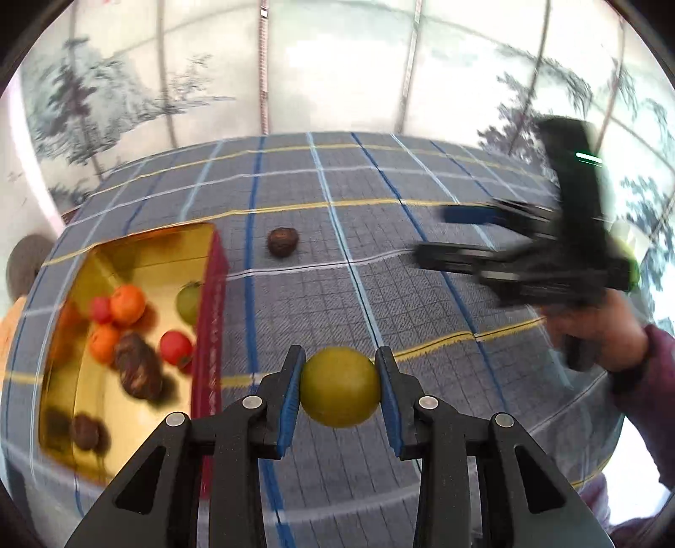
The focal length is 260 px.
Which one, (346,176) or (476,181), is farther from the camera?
(476,181)

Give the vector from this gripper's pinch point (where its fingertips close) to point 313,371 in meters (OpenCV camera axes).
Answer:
(-0.009, -0.002, -0.034)

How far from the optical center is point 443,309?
239 mm

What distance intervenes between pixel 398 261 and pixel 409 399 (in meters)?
0.213

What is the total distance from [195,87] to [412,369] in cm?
111.1

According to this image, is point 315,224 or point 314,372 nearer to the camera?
point 314,372

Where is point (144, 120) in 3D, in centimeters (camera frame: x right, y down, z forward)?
(-84.4, -72.0, 71.4)

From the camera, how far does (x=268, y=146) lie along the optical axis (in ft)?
1.529

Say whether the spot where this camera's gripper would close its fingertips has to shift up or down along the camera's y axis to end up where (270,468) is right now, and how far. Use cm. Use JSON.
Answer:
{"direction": "down", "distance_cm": 9.3}

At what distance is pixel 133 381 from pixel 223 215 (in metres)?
0.237

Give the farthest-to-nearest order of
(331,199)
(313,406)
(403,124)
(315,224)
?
(403,124) > (331,199) > (315,224) > (313,406)

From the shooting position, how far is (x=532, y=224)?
167 mm

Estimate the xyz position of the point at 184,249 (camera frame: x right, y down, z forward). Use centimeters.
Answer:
(-16.5, -3.9, 24.1)

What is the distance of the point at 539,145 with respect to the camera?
739mm

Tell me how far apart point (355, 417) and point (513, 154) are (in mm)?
1200

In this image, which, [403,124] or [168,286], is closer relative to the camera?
[168,286]

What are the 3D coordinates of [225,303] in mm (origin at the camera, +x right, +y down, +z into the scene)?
(-106, 16, 227)

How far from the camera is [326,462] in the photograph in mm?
151

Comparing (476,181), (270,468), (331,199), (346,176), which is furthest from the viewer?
(476,181)

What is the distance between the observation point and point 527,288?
11.7 cm

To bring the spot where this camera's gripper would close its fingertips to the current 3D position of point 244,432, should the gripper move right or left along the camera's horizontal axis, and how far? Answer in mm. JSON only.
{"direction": "left", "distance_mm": 25}

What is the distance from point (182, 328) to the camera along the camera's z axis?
20.6cm

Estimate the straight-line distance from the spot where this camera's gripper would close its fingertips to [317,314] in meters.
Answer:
0.099

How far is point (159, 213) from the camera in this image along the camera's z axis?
0.312 meters

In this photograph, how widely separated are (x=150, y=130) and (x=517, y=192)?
4.430 ft

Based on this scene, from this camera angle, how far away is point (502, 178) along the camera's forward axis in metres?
0.486

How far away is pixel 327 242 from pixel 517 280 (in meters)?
0.208
